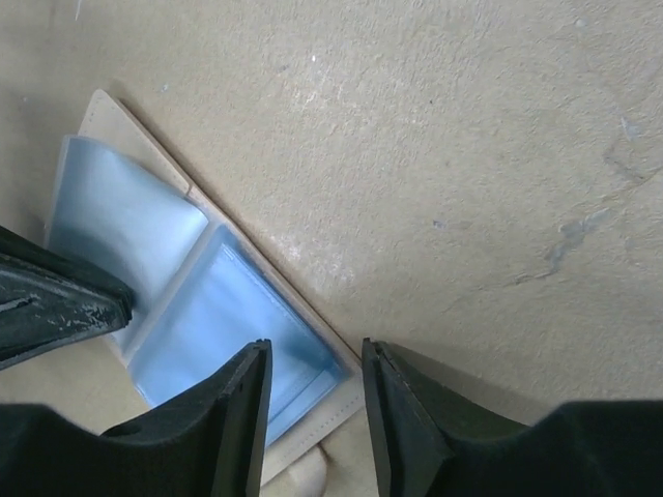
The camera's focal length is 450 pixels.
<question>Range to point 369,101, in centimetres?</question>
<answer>14 centimetres</answer>
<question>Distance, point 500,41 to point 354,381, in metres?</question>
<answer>0.12 metres</answer>
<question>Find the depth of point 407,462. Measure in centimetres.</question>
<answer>8 centimetres</answer>
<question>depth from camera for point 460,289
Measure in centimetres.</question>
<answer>14 centimetres</answer>
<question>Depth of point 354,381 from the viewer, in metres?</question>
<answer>0.16 metres</answer>
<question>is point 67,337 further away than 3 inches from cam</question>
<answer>yes</answer>
